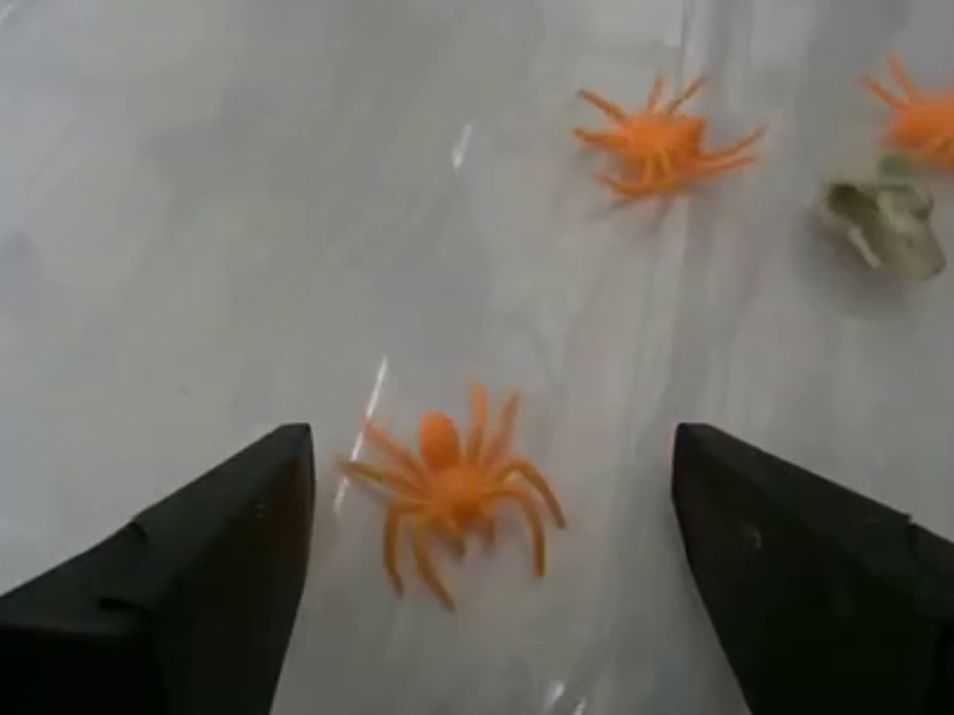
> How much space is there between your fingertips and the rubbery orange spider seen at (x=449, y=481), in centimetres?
About 0.7 cm from the rubbery orange spider seen at (x=449, y=481).
